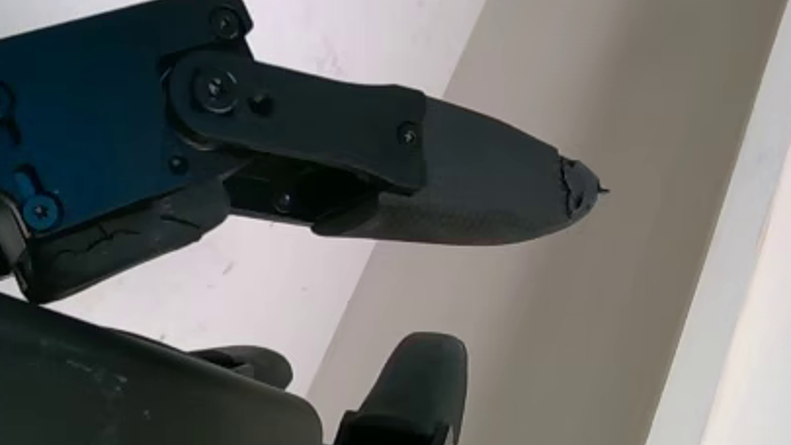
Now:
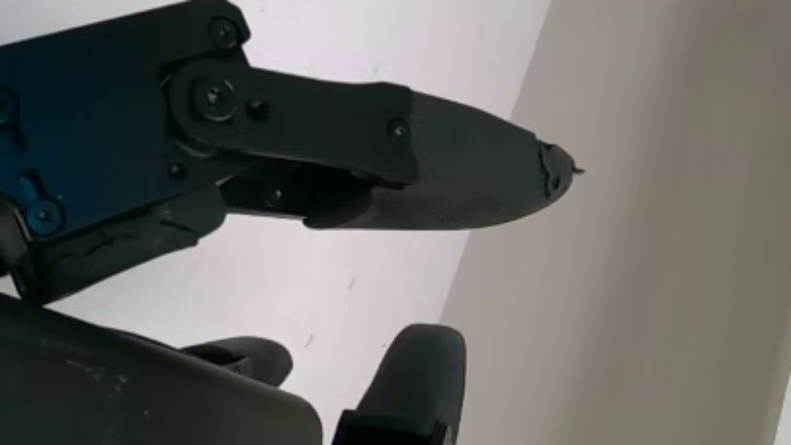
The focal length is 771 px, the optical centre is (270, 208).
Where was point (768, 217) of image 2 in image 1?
[680, 208]
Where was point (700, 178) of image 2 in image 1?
[621, 169]
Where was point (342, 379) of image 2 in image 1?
[263, 318]
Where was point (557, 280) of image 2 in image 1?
[481, 254]
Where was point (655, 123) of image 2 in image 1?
[584, 115]
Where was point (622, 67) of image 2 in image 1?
[558, 60]
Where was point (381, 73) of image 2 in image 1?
[319, 27]
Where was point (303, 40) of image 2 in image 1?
out of view
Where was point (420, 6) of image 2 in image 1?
out of view
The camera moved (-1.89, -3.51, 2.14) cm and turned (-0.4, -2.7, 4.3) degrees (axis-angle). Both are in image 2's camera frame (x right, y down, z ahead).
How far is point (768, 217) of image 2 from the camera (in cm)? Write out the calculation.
Same point in image 1: (680, 208)
Lens distortion: small
With the camera's turn undone = (680, 208) rotated by (0.4, 2.7, -4.3) degrees = (726, 170)
Parallax in y = 170 - 217 = -47 px
Pixels from centre = 170 - 208 = -38 px
Depth = (focal length · move down - pixels from centre · move ahead) / parallax = (771 · (-3.51) - (-38) · 2.14) / (-47) = (-2706.21 - (-81.32)) / (-47) = -2624.89 / (-47) = 55.8 cm
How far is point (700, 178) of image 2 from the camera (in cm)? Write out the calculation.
Same point in image 1: (621, 169)
Lens distortion: small
With the camera's turn undone = (621, 169) rotated by (0.4, 2.7, -4.3) degrees = (662, 134)
Parallax in y = 134 - 178 = -44 px
Pixels from centre = 134 - 208 = -74 px
Depth = (focal length · move down - pixels from centre · move ahead) / parallax = (771 · (-3.51) - (-74) · 2.14) / (-44) = (-2706.21 - (-158.36)) / (-44) = -2547.85 / (-44) = 57.9 cm
